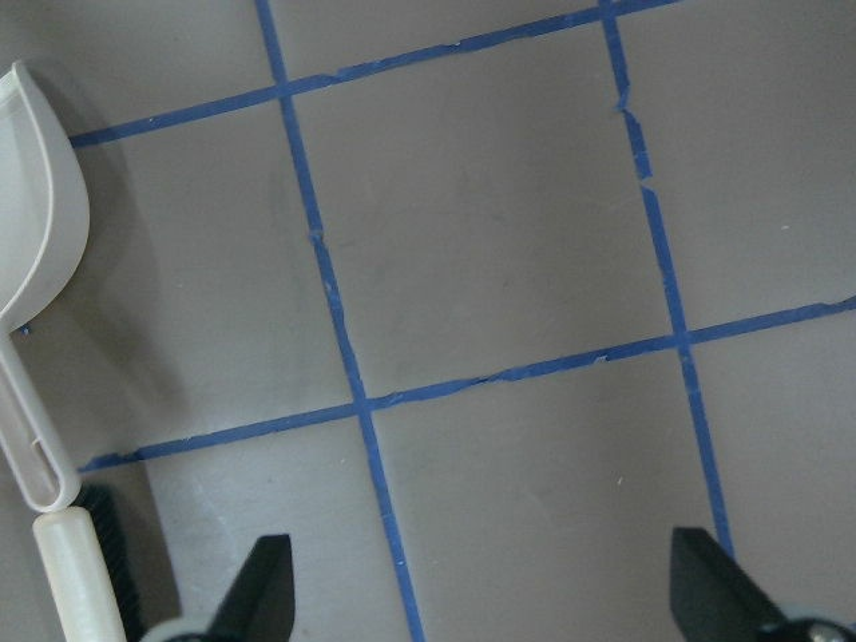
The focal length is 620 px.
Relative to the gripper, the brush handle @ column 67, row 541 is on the left.
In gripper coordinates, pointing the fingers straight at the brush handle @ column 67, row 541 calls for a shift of 262 mm to the left and 122 mm down.
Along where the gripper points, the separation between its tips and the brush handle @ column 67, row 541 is 252 mm.
